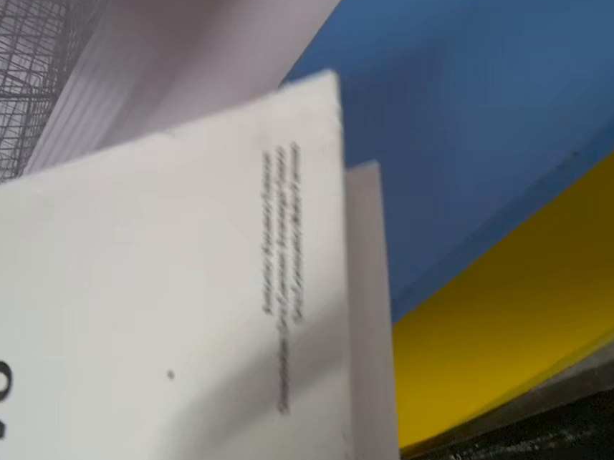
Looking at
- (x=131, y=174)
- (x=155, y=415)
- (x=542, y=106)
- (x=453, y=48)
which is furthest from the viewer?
(x=453, y=48)

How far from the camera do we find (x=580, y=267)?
276 millimetres

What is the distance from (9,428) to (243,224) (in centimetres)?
9.6

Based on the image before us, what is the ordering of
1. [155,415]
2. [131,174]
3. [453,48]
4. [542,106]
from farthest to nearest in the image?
[453,48]
[542,106]
[131,174]
[155,415]

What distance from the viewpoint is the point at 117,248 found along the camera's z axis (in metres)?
0.144

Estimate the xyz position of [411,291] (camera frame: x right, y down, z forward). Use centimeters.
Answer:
(4.2, 2.4, 19.4)

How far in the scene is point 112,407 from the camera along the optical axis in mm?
130

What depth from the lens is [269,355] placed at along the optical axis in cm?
11.7

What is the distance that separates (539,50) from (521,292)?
0.154 metres

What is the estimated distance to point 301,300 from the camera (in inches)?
4.65

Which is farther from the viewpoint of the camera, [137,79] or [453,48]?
[137,79]

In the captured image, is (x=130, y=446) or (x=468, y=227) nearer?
(x=130, y=446)

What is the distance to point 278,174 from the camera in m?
0.129

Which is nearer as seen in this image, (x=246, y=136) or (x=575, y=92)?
(x=246, y=136)

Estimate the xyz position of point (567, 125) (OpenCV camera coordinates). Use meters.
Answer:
(0.086, -0.031, 0.165)

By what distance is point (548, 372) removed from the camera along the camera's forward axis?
27.3 cm

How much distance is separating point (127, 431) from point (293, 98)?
9.6 cm

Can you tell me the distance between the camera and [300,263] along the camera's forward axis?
12.1 centimetres

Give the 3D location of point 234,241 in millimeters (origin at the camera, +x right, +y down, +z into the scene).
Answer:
(-19, 3, 129)

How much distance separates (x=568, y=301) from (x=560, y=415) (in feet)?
0.206

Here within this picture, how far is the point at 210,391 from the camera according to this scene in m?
0.120

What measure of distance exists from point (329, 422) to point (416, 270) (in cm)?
9.5
